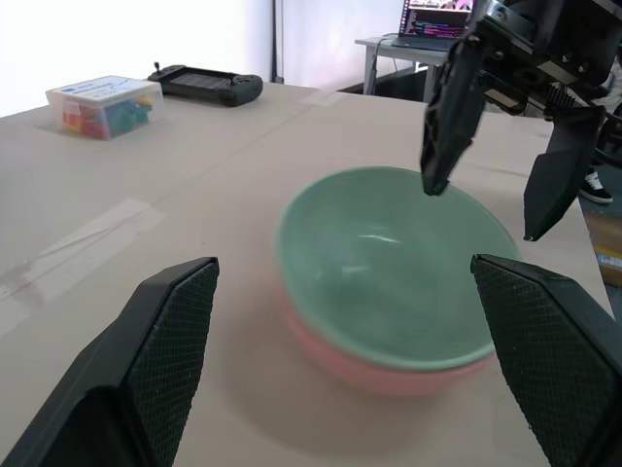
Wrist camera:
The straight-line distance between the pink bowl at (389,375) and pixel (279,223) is 0.096 meters.
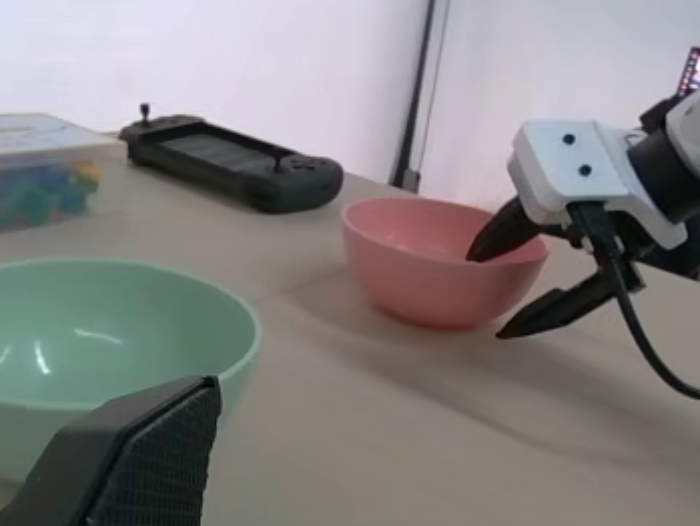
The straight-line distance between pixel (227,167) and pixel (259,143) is 0.057 meters.
